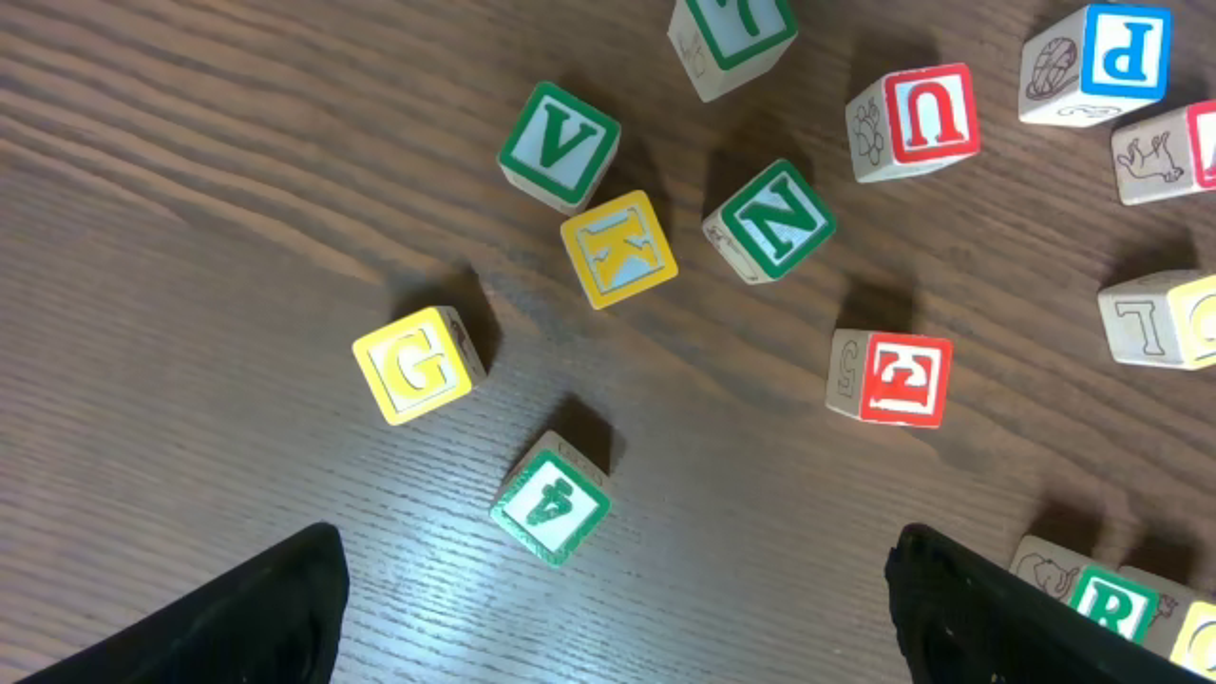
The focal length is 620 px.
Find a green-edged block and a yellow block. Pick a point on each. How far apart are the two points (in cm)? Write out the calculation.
Green-edged block: at (551, 510), depth ≈ 20.1 cm
Yellow block: at (614, 238), depth ≈ 19.8 cm
Difference across the image ≈ 9.0 cm
Depth difference = 20.1 − 19.8 = 0.3 cm
Distance = √(difference across the image² + depth difference²) = √(9.0² + 0.3²) = 9.0 cm
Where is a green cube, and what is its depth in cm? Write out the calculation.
Location: (559, 151)
Edge pixels: (533, 194), (585, 103)
Apparent size = √((585 − 533)² + (194 − 103)²) = 105 px
Actual size ≈ 3.3 cm
Distance = focal length × actual size / apparent size = 620 × 3.3 / 105 = 19.5 cm
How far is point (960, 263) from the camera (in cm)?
23.5
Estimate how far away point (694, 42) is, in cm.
20.5
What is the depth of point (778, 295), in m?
0.232
